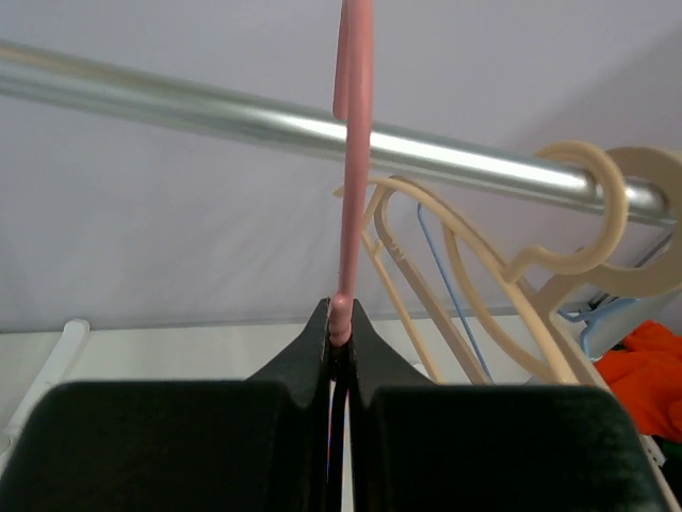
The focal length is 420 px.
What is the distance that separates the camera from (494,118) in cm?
50.2

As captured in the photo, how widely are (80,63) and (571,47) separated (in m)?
0.487

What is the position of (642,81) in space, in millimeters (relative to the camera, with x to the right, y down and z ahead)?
(367, -219, 508)

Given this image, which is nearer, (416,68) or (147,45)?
(147,45)

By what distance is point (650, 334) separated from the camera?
2.461ft

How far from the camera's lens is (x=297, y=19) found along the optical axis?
374 millimetres

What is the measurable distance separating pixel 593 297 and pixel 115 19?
3.253ft

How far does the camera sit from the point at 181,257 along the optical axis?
563 millimetres

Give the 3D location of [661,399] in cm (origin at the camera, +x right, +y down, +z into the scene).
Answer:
(46.6, 20.6, 60.7)

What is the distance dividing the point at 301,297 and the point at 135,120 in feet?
1.767

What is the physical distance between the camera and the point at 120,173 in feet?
1.482

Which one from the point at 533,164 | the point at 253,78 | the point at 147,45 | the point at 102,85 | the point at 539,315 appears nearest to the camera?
the point at 102,85

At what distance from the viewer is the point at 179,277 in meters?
0.591

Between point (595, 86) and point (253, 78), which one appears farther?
point (595, 86)

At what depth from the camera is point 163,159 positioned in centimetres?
45.0

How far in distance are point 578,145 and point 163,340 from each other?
619 millimetres

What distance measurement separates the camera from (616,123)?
1.803 ft

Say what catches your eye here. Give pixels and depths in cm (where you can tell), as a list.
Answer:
- rail (213, 112): 15.8 cm
- pink hanger (353, 160)
